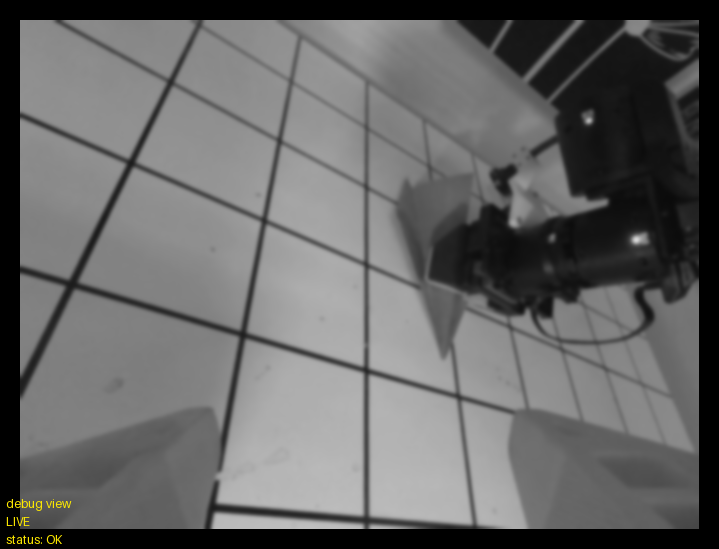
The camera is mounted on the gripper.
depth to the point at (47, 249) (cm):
23
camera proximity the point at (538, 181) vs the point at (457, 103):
point at (457, 103)
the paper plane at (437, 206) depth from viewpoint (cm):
43
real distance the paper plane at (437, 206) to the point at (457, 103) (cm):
25
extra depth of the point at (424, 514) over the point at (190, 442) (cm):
21
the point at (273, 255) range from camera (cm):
32
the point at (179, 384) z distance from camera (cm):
24
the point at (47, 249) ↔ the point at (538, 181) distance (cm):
71
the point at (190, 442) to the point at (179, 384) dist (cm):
17
